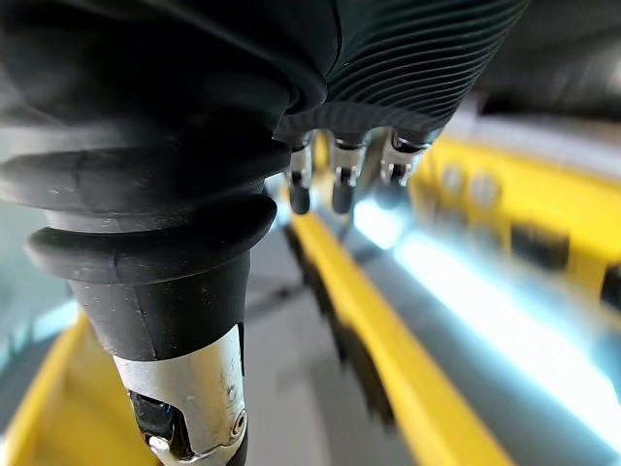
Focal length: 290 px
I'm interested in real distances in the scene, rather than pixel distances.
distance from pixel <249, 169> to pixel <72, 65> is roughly 31 millimetres
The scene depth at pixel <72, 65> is 41 millimetres.
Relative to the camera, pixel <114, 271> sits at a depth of 61 millimetres.
